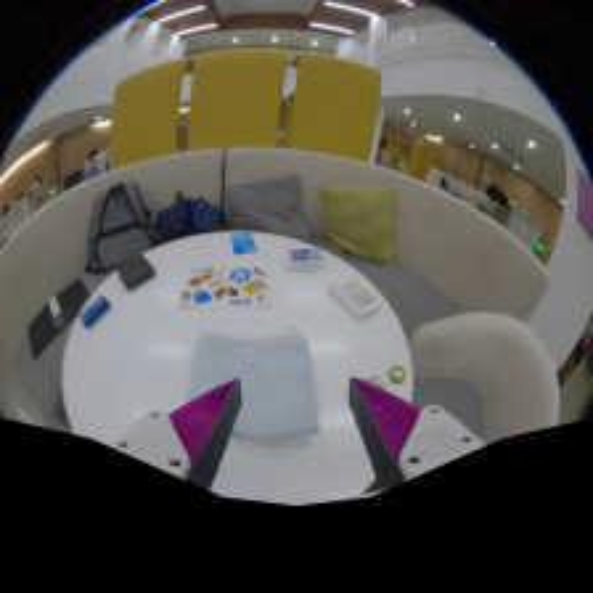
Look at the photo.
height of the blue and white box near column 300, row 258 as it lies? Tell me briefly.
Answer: It's 4.0 cm tall.
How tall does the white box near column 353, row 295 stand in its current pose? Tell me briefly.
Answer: It stands 2.5 cm high.
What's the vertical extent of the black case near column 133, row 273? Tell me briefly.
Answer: It's 2.3 cm tall.
